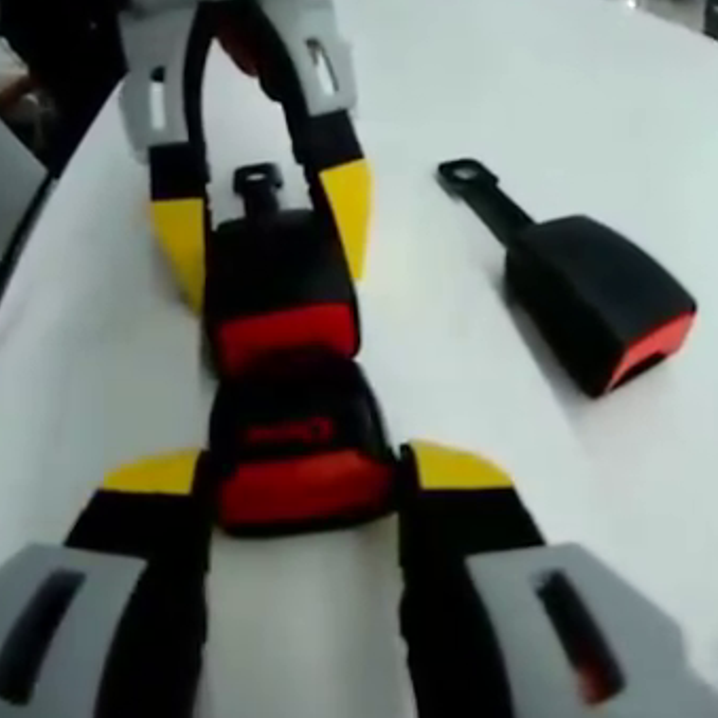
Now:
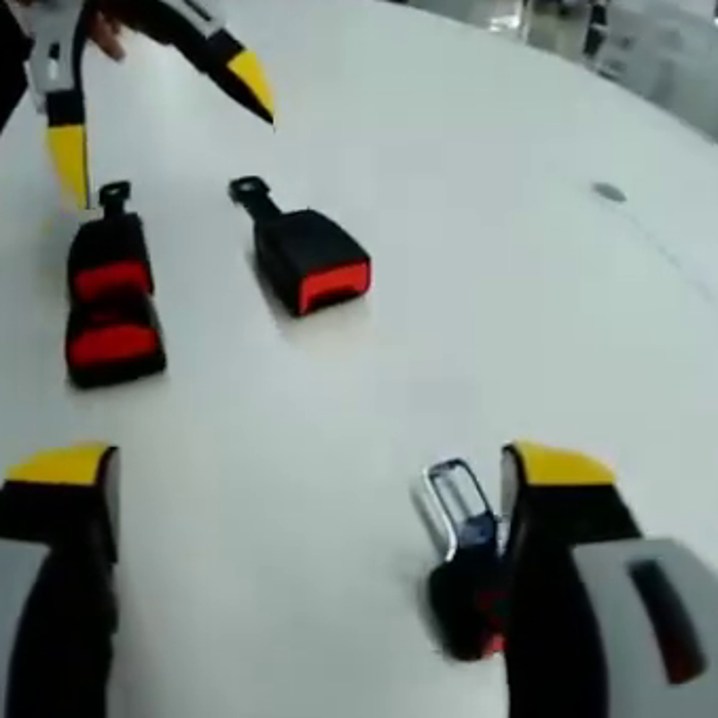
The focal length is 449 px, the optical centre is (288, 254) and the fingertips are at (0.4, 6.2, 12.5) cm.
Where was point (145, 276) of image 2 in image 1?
[349, 329]
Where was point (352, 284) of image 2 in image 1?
[672, 342]
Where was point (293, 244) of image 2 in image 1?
[584, 280]
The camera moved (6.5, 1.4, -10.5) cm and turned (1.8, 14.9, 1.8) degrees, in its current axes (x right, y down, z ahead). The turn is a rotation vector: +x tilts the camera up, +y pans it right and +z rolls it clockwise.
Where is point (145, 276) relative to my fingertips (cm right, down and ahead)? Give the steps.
Match in image 1: (349, 329)
Lens distortion: too large to triangulate
Depth ≈ 24.5 cm
Right of the camera ≈ -8.1 cm
Down from the camera ≈ 1.3 cm
From the fingertips = (right, down, depth) - fingertips = (-8.1, 1.3, 24.5) - (0.4, 6.2, 12.5) = (-8.5, -4.9, 12.0) cm
Between the fingers? no
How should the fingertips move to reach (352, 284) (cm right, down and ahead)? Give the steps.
Match in image 1: (672, 342)
Lens distortion: too large to triangulate
Depth ≈ 24.6 cm
Right of the camera = (x - centre x) · depth / focal length = (352 - 288) · 24.6 / 449 = 3.5 cm
Down from the camera = (y - centre y) · depth / focal length = (284 - 254) · 24.6 / 449 = 1.6 cm
From the fingertips = (right, down, depth) - fingertips = (3.5, 1.6, 24.6) - (0.4, 6.2, 12.5) = (3.1, -4.6, 12.1) cm
Between the fingers? no
